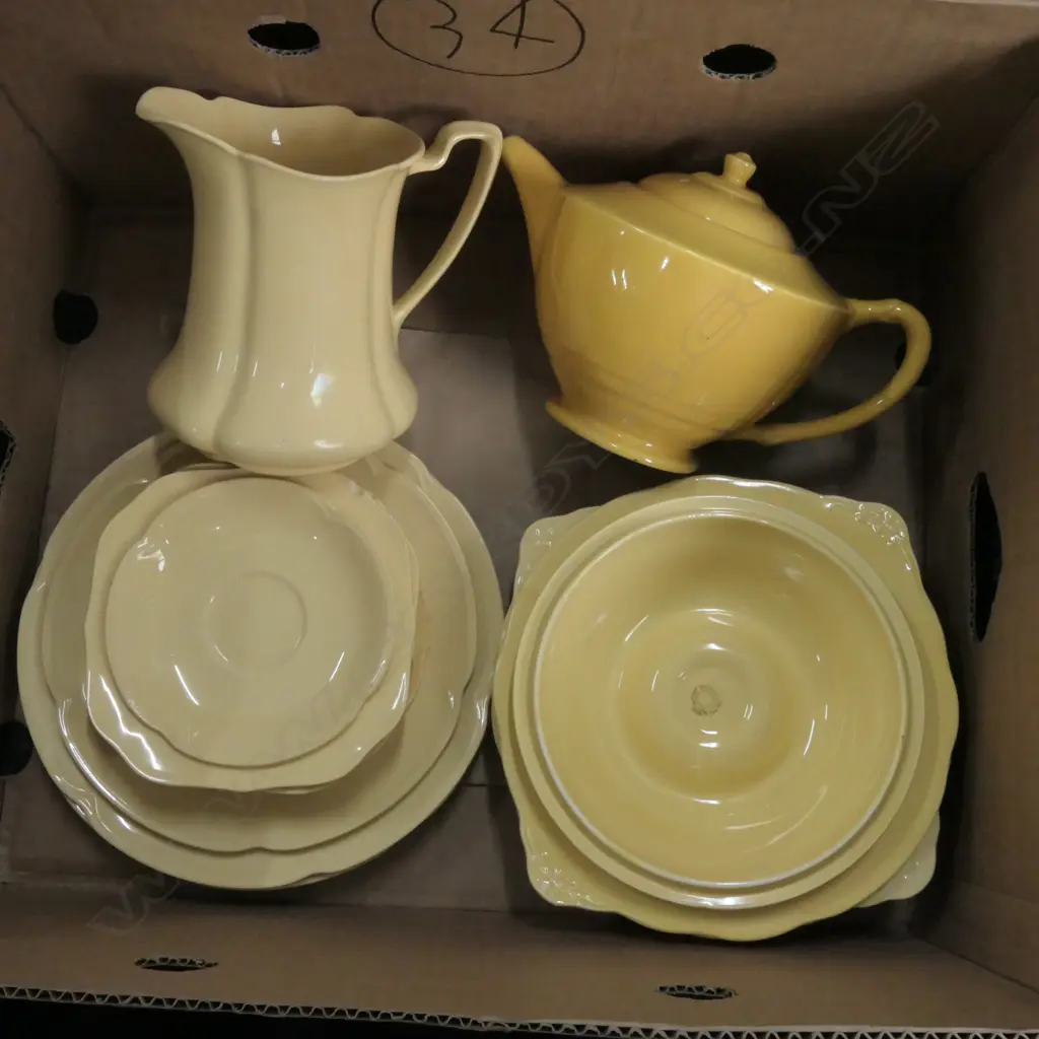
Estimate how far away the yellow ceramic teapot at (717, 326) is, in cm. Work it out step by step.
Edges: (536, 318), (925, 318)
True span ≈ 20.7 cm
Apparent span = 925 - 536 = 389 px
Focal length ≈ 1400 px
Distance = focal length × true span / apparent span = 1400 × 20.7 / 389 = 74.5 cm
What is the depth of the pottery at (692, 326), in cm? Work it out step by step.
Edges: (537, 321), (927, 321)
True span ≈ 20.8 cm
Apparent span = 927 - 537 = 390 px
Distance = focal length × true span / apparent span = 1400 × 20.8 / 390 = 74.7 cm
